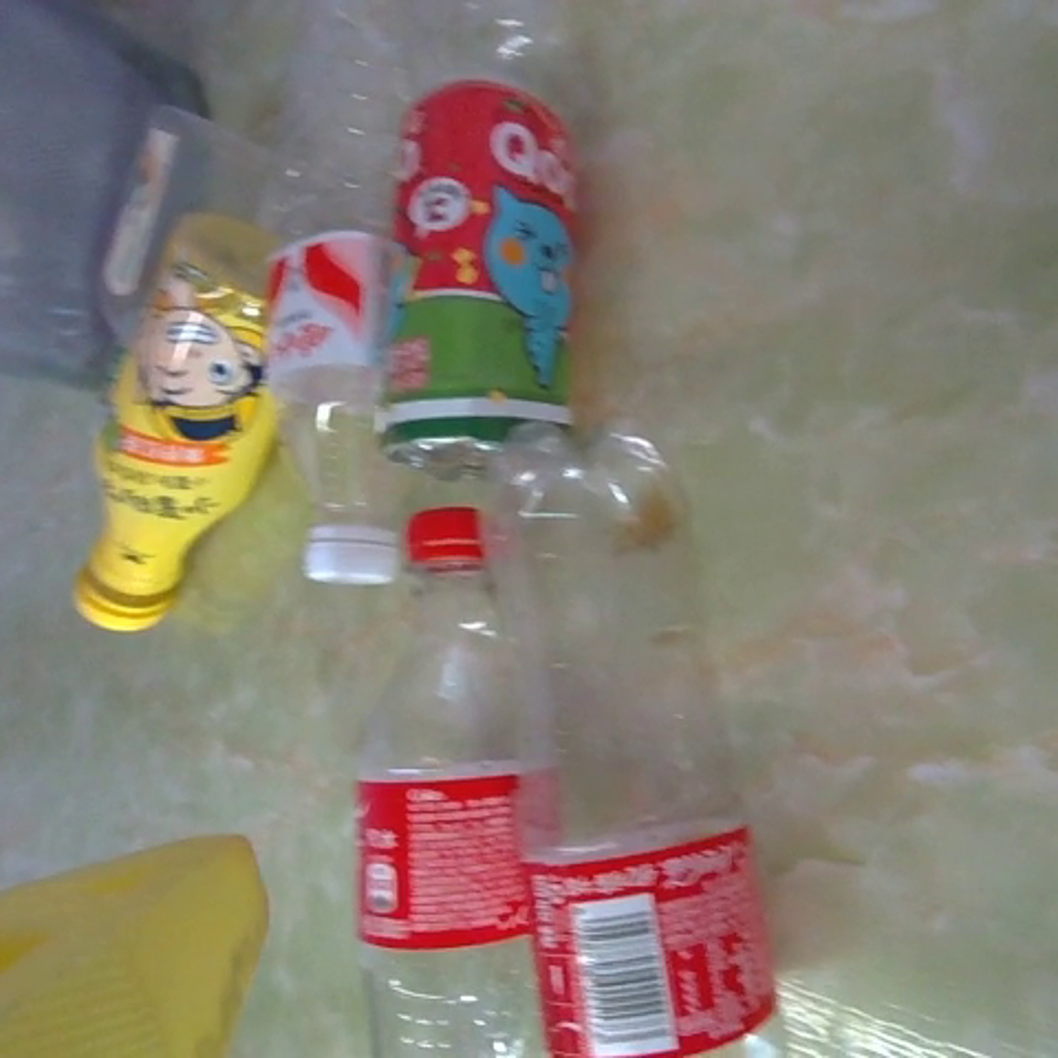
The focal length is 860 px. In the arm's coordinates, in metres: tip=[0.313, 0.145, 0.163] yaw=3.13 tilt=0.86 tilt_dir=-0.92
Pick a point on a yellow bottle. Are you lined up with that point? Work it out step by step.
Yellow bottle: at (177, 422)
Going straight down, the gripper lands at: (1020, 774)
Offset right in the picture ≈ -0.297 m
Offset up in the picture ≈ 0.137 m
Picture right, in the arm's axes = (cos(yaw), sin(yaw)) = (cos(3.13), sin(3.13)) = (-1.000, 0.012)
Picture up, in the arm's axes = (-sin(yaw), cos(yaw)) = (-0.012, -1.000)
Move = offset right · picture right + offset up · picture up = -0.297 · (-1.000, 0.012) + 0.137 · (-0.012, -1.000) = (0.295, -0.141) m
Goal = tip + move = (0.313, 0.145) + (0.295, -0.141) = (0.608, 0.004) m
Length of the move = √(0.295² + (-0.141)²) = 0.327 m
Lined up (within 0.02 m)? 0.327 ≥ 0.02, so no
